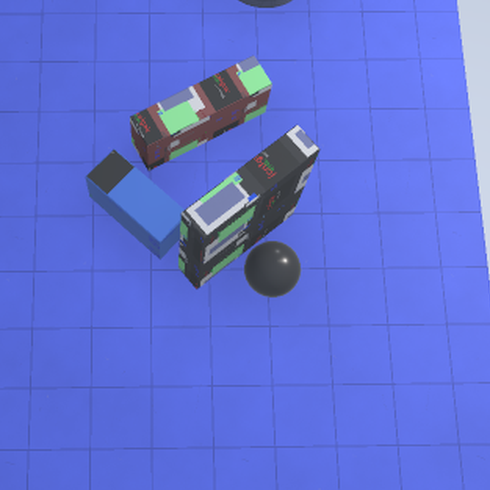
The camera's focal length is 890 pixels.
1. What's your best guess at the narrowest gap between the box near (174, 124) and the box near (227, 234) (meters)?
about 0.065 m
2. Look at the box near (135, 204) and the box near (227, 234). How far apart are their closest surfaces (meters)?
about 0.015 m
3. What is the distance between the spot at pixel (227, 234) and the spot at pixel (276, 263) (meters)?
about 0.067 m
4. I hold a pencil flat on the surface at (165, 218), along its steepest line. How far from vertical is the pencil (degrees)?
about 90°
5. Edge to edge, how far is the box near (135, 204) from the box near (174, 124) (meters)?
about 0.016 m
